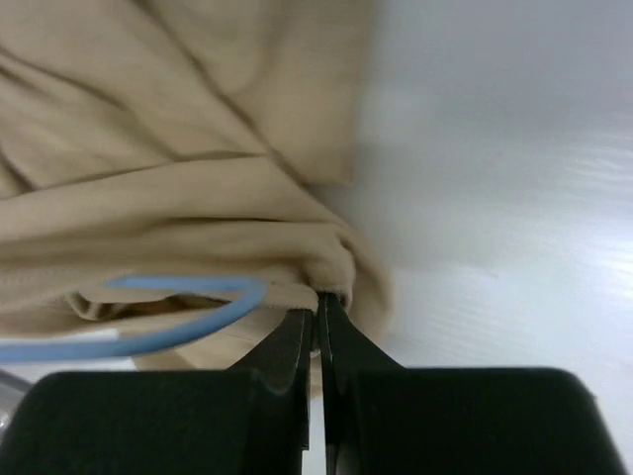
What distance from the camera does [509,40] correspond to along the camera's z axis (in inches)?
4.58

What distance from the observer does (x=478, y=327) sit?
6.35 inches

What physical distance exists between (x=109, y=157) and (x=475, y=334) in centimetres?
16.2

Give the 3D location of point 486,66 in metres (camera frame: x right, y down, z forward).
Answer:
(0.051, -0.055, 0.122)

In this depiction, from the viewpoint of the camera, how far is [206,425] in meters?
0.030

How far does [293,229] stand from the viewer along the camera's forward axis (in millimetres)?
144

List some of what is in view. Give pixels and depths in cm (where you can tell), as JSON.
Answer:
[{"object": "t-shirt", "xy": [178, 198], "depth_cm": 14.4}, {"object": "hanger", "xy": [168, 334]}]

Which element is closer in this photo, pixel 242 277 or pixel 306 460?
pixel 306 460

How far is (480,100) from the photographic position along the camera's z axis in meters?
0.126

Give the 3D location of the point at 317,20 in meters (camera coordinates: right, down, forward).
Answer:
(-0.002, -0.072, 0.125)

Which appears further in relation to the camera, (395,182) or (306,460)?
(395,182)

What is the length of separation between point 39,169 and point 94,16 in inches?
2.44

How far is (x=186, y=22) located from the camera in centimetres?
13.2

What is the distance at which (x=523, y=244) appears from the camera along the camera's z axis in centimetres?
14.1

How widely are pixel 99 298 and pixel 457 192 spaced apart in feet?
0.464

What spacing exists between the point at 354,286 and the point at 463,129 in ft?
0.235

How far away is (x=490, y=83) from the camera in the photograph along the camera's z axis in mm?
123

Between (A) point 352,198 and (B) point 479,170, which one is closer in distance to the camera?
(B) point 479,170
